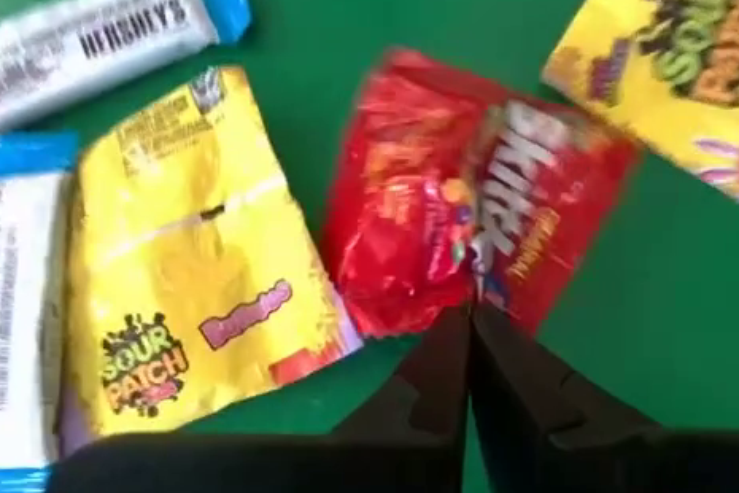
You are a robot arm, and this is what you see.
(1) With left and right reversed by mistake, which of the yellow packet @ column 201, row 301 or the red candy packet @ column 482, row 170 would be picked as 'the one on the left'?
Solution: the red candy packet
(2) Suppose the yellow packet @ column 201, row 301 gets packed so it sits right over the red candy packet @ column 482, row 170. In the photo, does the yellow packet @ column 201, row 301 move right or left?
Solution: right
